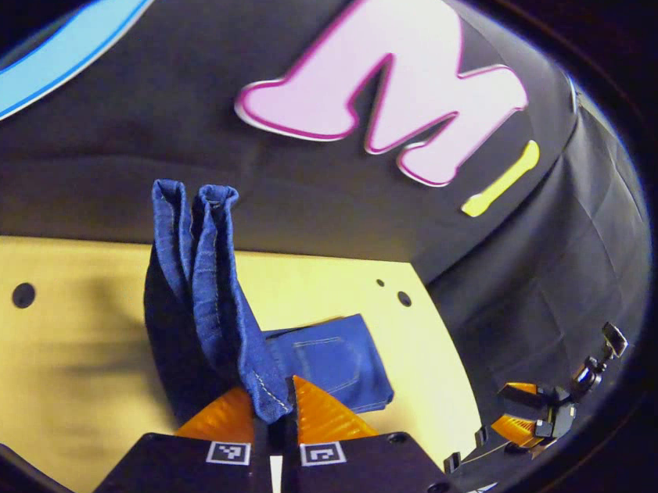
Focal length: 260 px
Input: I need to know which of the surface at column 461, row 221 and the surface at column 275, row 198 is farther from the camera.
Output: the surface at column 461, row 221
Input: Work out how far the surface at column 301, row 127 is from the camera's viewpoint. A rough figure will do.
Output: 19 cm
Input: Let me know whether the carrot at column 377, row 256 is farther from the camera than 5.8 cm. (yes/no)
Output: carrot not visible
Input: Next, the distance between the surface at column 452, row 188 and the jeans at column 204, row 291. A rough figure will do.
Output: 40 cm
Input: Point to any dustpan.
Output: not visible
